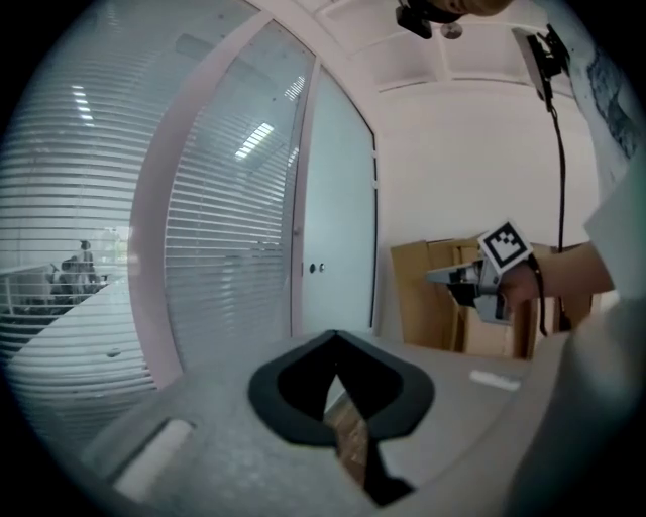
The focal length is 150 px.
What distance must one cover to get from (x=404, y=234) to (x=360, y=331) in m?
0.869

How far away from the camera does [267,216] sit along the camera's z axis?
0.443m

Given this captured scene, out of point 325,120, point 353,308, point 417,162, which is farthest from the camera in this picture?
point 417,162

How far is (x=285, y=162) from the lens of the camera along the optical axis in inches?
18.61

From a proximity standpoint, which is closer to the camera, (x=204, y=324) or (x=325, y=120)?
(x=204, y=324)

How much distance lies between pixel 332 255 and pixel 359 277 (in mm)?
348

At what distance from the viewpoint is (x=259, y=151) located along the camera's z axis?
392mm

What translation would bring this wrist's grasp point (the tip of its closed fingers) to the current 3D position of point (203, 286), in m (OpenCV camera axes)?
(-0.305, 0.019, 0.190)

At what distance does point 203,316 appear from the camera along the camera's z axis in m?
0.296

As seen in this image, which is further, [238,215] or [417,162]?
[417,162]

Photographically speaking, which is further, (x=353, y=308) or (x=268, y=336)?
(x=353, y=308)

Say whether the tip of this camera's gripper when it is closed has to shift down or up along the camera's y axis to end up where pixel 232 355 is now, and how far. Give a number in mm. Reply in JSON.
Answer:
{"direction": "down", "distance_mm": 234}

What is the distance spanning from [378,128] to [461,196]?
1034mm

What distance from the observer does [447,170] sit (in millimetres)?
1035

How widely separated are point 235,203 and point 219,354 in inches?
16.25

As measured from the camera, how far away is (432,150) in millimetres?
1101

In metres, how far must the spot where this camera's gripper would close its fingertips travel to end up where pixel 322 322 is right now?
0.634

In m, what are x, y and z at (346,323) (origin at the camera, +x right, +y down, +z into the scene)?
(0.114, 0.415, 0.879)

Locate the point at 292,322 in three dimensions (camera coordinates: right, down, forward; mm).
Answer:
(-132, 248, 529)

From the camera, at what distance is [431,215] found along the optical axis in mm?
1112

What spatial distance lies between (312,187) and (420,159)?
125.5 cm

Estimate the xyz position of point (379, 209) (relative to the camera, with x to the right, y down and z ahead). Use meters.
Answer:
(0.425, -0.387, 1.209)

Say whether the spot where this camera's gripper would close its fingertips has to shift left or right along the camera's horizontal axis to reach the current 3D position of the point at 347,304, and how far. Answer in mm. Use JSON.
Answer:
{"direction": "right", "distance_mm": 109}

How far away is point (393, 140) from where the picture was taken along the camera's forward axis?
1.287 metres

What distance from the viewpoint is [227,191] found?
33.6 centimetres

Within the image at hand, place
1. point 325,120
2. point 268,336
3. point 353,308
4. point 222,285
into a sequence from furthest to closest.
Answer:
point 353,308
point 325,120
point 268,336
point 222,285

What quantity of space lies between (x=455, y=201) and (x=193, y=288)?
1.633 meters
